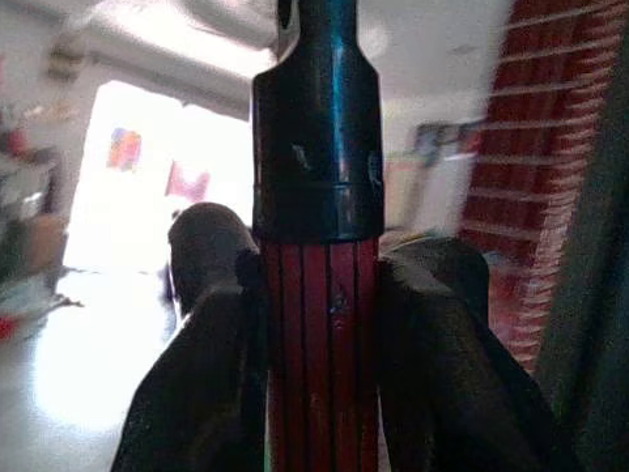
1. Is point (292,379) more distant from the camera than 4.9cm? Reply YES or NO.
YES
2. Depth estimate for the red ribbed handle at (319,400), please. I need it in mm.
91mm
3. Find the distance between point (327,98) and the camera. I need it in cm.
8.3cm
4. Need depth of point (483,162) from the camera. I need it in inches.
31.3in
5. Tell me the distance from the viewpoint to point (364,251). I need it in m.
0.089m
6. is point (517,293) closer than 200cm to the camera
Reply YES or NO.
YES
